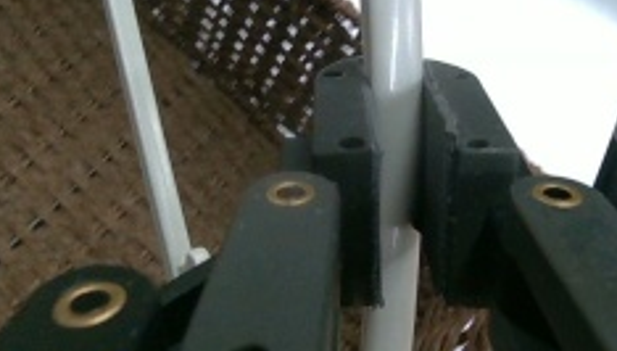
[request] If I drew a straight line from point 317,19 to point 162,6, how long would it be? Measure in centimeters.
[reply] about 11 centimeters
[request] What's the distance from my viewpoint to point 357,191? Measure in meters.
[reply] about 0.09 meters
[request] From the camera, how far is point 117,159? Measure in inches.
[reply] about 12 inches
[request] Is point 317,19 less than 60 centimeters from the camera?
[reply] yep
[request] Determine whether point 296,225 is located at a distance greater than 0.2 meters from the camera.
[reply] nope
